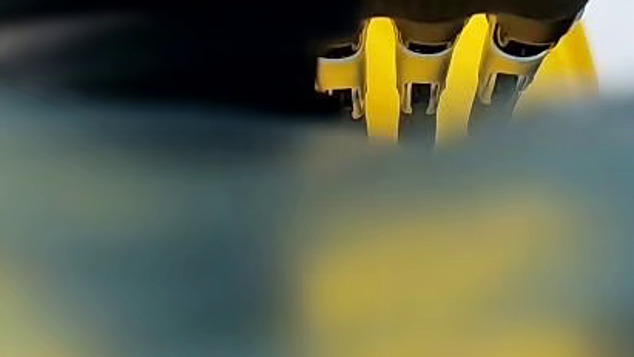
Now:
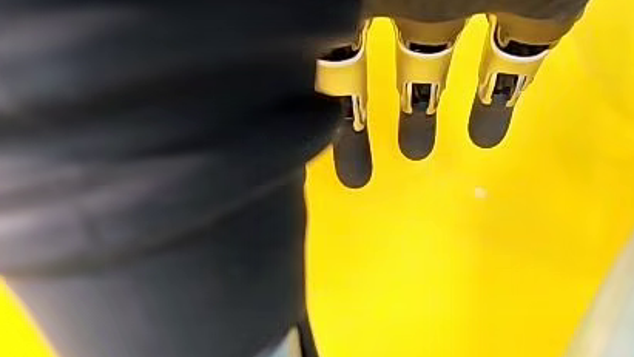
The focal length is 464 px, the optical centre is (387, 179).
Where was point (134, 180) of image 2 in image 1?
moved
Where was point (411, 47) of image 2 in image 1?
on the gripper
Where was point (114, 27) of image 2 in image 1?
on the gripper
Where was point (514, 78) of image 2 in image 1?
on the gripper
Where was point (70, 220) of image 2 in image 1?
moved
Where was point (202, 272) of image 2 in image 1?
on the gripper
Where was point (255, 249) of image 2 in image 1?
on the gripper
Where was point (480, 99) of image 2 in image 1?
on the gripper
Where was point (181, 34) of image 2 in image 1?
on the gripper
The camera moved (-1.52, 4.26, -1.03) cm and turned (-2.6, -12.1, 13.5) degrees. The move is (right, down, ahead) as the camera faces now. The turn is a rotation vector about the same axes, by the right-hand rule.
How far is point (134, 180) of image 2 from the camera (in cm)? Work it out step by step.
Match in image 1: it moved, so can't triangulate
Depth by eye ≈ 4.8 cm
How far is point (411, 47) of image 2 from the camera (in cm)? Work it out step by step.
Match in image 1: it moves with the camera, so can't triangulate
Depth by eye ≈ 12.4 cm
